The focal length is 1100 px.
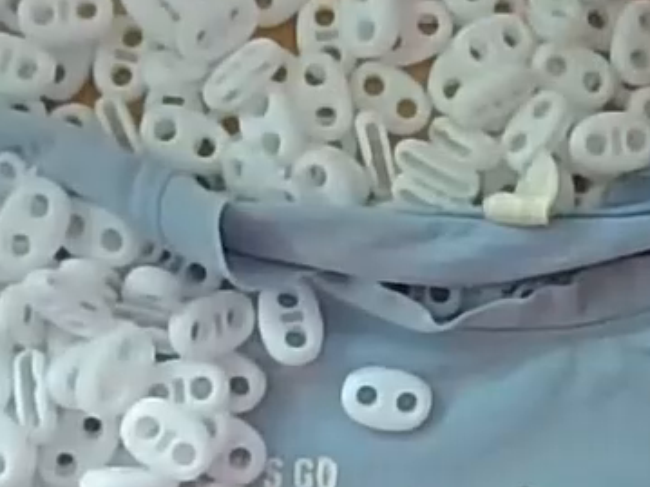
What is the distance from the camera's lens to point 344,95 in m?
0.28

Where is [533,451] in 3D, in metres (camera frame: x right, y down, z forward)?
(0.054, 0.054, 0.285)

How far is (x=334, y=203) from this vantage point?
264 millimetres

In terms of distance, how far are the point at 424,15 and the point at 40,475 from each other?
148mm

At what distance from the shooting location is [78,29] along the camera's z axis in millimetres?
277

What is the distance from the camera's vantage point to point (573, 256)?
0.865ft

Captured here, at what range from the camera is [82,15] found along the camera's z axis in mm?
276

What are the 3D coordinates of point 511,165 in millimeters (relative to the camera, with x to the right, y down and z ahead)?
(47, -20, 273)

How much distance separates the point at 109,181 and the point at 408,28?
0.282 ft

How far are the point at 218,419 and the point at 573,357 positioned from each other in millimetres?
92

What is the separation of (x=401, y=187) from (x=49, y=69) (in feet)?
0.30

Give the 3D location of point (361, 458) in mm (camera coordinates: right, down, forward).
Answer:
(10, 55, 283)

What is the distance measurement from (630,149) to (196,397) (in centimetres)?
12.3

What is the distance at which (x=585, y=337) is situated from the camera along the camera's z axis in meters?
0.28

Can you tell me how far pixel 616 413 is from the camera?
285mm

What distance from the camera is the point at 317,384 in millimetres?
282

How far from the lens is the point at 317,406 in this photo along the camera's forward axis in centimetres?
28.2

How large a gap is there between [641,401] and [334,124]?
109 mm
